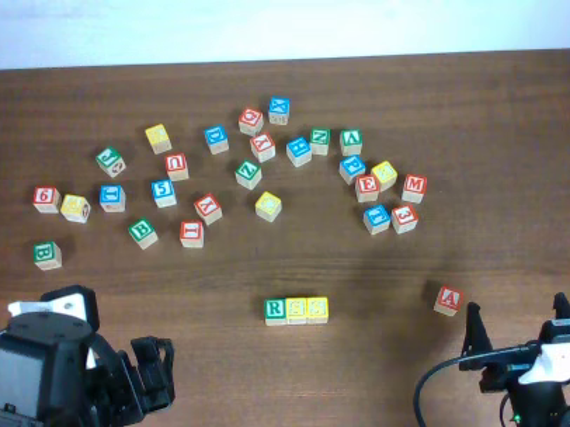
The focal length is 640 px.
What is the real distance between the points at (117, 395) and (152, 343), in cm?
5.4
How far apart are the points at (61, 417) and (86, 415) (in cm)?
3.1
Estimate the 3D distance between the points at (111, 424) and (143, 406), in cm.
3.3
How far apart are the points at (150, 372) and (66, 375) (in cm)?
12.6
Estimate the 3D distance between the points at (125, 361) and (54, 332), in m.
0.115
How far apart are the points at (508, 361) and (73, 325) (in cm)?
46.2
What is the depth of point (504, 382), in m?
0.722
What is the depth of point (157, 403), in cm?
58.0
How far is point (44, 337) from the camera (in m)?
0.437
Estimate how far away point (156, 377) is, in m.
0.575
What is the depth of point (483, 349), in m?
0.704
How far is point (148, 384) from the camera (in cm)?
57.7
